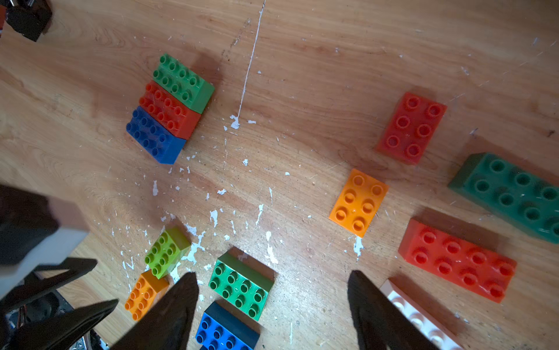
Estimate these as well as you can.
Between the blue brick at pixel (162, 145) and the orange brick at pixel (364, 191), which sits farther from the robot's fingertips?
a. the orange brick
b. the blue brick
b
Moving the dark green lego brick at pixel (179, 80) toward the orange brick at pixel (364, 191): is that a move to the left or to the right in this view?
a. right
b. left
a
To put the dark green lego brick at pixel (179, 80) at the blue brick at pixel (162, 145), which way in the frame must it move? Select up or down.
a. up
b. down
b
